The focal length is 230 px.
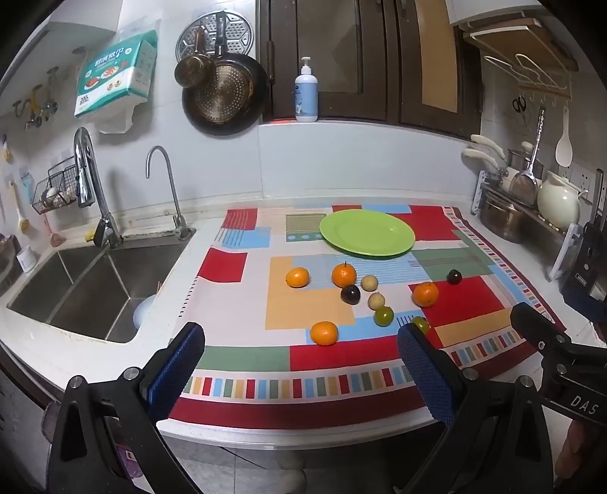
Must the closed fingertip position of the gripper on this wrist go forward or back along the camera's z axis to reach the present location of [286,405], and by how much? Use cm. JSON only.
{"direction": "forward", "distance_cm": 8.3}

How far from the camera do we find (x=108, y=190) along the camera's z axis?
0.55 m

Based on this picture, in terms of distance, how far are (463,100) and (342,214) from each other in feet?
2.04

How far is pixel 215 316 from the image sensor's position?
32.3 cm

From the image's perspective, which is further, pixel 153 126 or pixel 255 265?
pixel 153 126

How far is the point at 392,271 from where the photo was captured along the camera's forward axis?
1.332ft

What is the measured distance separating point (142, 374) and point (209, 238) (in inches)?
19.85

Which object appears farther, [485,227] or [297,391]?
[485,227]

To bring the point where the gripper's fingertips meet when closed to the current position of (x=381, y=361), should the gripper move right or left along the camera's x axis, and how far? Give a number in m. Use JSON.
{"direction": "right", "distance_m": 0.100}

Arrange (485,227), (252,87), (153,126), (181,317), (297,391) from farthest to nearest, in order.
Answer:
(485,227) → (153,126) → (252,87) → (181,317) → (297,391)

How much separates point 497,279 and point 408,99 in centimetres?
55.8

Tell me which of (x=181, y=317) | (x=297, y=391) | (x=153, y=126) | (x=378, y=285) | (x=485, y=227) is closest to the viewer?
(x=297, y=391)

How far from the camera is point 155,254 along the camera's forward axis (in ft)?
1.82

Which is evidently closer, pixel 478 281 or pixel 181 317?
pixel 181 317

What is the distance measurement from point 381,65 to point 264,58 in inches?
13.08

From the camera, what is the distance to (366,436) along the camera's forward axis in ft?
0.59

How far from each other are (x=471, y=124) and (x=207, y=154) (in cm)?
87.4

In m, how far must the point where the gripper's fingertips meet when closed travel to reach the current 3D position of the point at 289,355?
0.16

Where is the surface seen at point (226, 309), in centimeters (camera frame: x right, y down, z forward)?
(-11.4, 7.8, 33.6)

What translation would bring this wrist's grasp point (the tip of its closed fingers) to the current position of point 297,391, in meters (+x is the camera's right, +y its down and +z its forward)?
(-0.003, 0.113, 0.098)

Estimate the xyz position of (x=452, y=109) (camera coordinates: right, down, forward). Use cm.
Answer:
(51.1, -50.0, 54.3)

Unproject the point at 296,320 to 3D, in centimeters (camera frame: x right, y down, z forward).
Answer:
(-0.7, 8.7, 31.9)

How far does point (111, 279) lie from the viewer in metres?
0.55

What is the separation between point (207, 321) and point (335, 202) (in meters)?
0.46

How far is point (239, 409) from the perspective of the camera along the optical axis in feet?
0.68

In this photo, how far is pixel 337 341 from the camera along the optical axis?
0.938 feet

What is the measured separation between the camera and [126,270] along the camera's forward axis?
1.897ft
